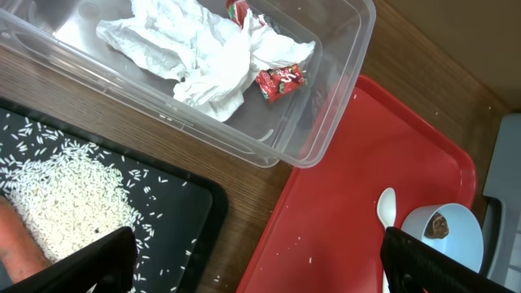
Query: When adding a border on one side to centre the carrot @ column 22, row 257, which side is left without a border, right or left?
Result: right
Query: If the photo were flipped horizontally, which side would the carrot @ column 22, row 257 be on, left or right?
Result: right
